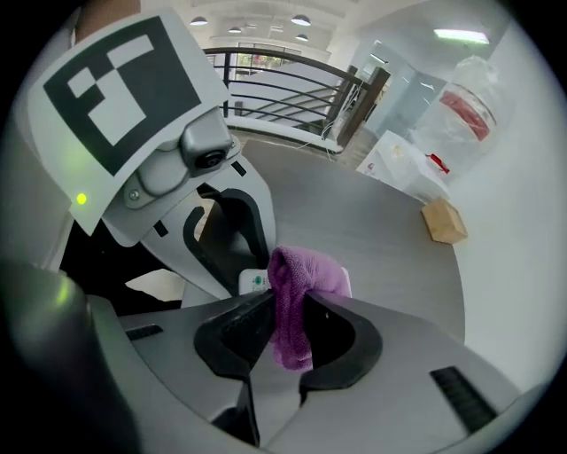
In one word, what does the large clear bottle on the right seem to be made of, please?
Plastic
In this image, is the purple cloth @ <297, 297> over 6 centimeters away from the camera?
Yes
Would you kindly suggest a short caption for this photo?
Robot gripper holding a purple cloth
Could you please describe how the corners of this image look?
Dark, with fisheye-style vignetting
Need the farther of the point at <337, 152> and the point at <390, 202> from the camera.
point at <337, 152>
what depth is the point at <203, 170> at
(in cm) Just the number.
7.2
